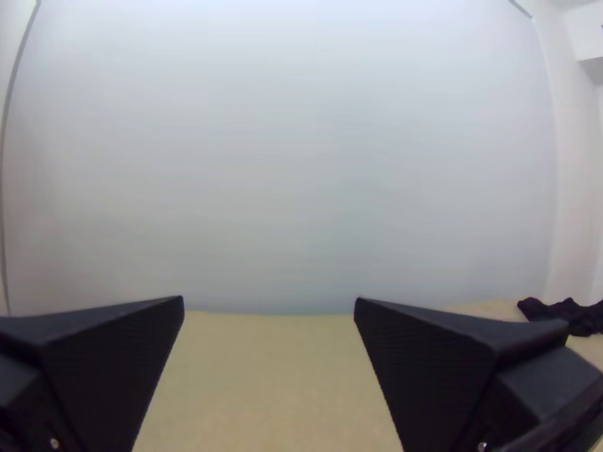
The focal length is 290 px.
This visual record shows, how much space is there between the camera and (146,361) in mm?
71

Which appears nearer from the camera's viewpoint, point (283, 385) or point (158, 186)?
point (283, 385)

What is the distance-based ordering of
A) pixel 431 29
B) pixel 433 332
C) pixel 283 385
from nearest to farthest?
pixel 433 332 < pixel 283 385 < pixel 431 29

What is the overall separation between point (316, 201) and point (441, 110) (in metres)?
0.43

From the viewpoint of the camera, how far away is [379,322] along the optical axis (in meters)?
0.09

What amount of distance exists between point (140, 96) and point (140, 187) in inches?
7.84

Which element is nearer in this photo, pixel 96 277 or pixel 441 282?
pixel 96 277

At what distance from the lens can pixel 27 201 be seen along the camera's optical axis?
0.45 metres

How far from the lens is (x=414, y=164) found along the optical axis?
2.161 feet

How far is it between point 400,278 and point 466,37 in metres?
0.79

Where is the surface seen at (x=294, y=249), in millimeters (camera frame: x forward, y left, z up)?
(610, 15, -50)

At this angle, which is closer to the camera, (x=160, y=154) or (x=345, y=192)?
(x=160, y=154)

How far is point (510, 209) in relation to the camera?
772mm

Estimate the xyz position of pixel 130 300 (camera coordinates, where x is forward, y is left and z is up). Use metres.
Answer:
(0.534, 0.369, -0.163)

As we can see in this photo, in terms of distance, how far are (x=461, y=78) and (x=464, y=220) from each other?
0.41 meters

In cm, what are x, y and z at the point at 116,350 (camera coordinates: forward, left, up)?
(5.7, 4.5, -3.1)

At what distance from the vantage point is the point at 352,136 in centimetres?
61.3

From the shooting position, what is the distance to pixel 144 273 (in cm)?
53.8

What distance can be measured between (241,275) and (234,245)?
0.217 ft

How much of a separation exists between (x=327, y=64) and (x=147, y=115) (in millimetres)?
409

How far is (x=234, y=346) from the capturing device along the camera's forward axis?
0.44m

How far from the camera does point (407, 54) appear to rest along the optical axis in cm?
62.4

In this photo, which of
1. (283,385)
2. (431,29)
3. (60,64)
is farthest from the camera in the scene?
(431,29)
